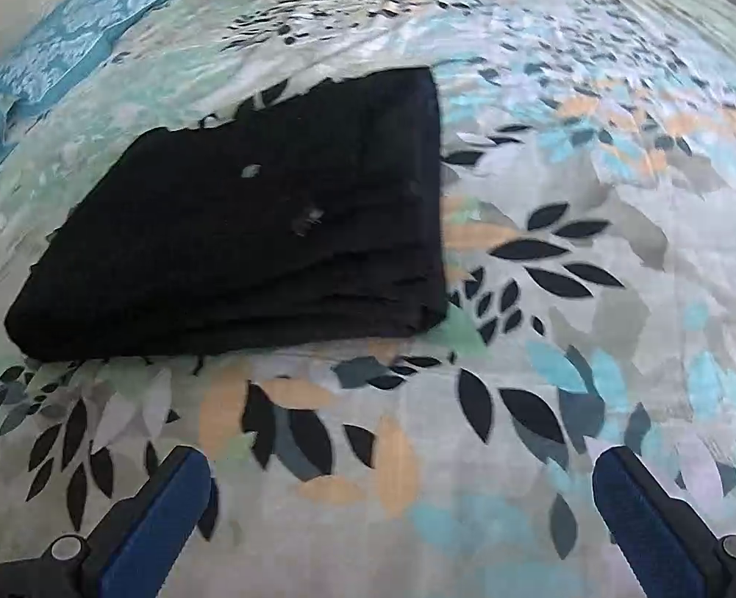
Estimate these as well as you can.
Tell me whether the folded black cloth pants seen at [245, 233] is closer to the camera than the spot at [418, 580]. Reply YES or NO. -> NO.
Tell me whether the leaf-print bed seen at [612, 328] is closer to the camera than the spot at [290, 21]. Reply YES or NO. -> YES.
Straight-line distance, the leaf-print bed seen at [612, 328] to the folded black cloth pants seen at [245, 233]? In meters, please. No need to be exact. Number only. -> 0.20
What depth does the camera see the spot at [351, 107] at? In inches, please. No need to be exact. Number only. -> 11
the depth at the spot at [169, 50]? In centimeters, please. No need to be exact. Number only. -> 68
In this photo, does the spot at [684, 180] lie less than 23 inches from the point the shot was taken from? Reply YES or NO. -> YES.
